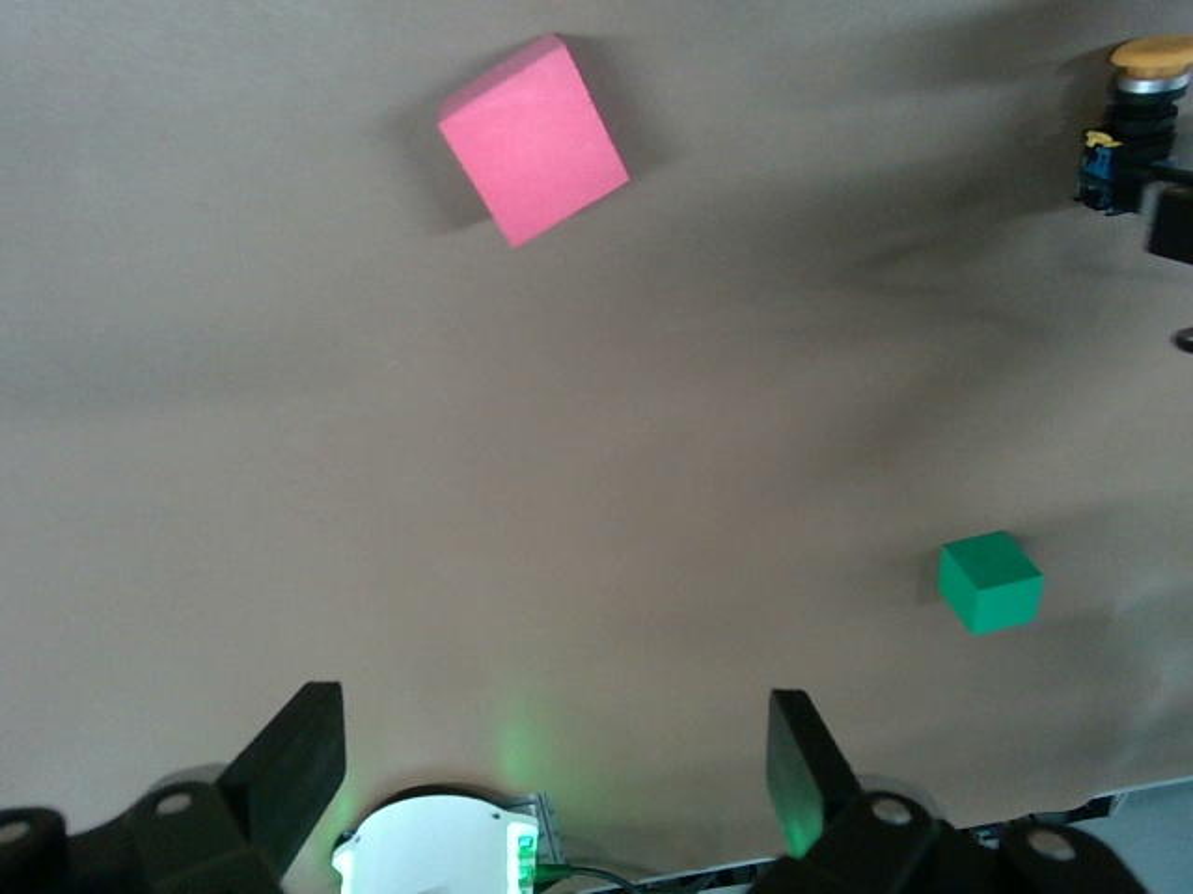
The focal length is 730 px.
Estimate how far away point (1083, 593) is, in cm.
60.8
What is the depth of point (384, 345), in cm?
39.9
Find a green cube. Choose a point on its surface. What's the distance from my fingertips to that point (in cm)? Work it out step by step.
Where the fingertips would meet: at (556, 727), depth: about 16.4 cm
Green cube: at (992, 585), depth: about 51.2 cm
Forward = object depth - fingertip depth = 51.2 - 16.4 = 34.8 cm
Right of the fingertips: about 28.9 cm
Down from the fingertips: about 3.1 cm
Total distance = sqrt(forward^2 + right^2 + down^2) = sqrt(34.8^2 + 28.9^2 + 3.1^2) = 45.3 cm
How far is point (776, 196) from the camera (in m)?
0.38
